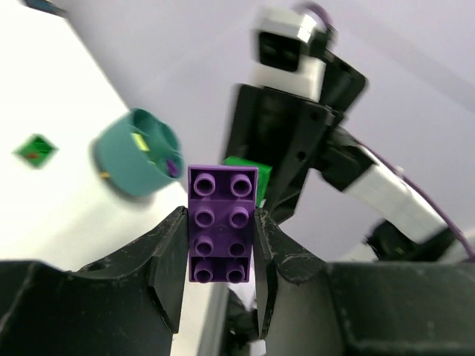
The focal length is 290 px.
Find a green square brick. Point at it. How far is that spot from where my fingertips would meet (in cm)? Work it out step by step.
Where the fingertips would meet: at (221, 213), depth ≈ 14.9 cm
Green square brick: at (37, 150), depth ≈ 37.6 cm
Forward = object depth - fingertip depth = 37.6 - 14.9 = 22.7 cm
Right of the fingertips ≈ -24.9 cm
Down from the fingertips ≈ -5.7 cm
Straight-line distance = sqrt(forward^2 + right^2 + down^2) = sqrt(22.7^2 + (-24.9)^2 + (-5.7)^2) = 34.2 cm
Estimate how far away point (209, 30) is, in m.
0.687
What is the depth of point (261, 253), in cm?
9.5
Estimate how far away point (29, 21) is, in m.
0.524
